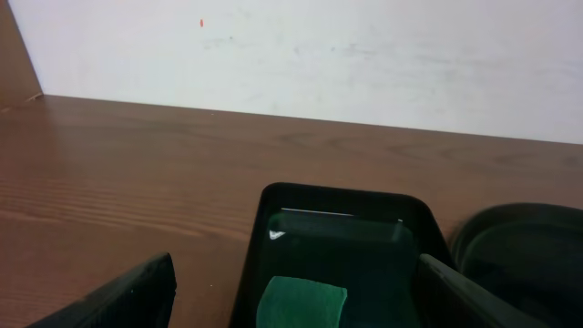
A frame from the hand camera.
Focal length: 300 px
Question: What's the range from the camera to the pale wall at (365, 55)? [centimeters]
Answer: 54.5 centimeters or so.

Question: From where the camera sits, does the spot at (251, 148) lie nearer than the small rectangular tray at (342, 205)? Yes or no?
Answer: no

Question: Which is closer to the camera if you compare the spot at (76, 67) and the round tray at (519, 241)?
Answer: It looks like the round tray at (519, 241) is nearer.

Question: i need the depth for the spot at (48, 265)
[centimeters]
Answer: It's about 27.5 centimeters away.

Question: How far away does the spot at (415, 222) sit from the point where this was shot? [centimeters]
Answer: Close to 33.8 centimeters.

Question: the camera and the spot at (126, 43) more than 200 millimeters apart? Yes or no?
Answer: yes

